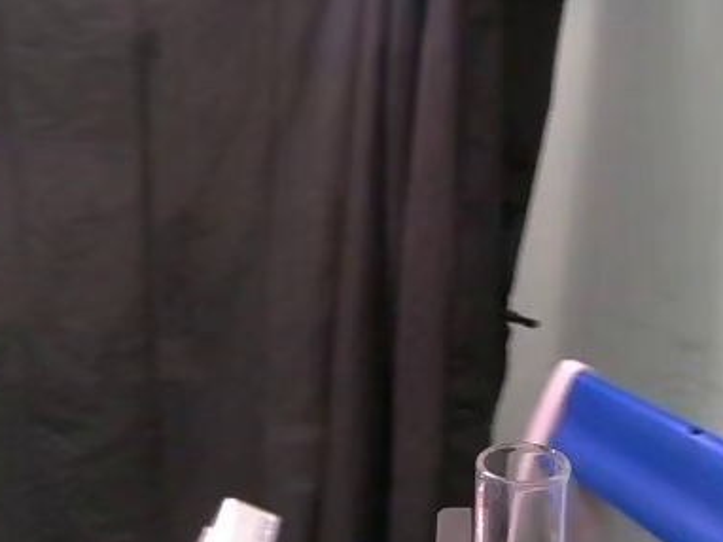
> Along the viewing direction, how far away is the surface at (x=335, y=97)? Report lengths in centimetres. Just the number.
110.8
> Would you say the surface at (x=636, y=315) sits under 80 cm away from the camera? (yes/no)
no
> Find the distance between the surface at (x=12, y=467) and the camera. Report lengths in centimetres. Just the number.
118.0
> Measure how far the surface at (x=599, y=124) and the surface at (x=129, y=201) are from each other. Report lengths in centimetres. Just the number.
73.6
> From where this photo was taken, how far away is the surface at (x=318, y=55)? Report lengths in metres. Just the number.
1.132
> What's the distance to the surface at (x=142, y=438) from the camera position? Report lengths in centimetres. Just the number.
119.3
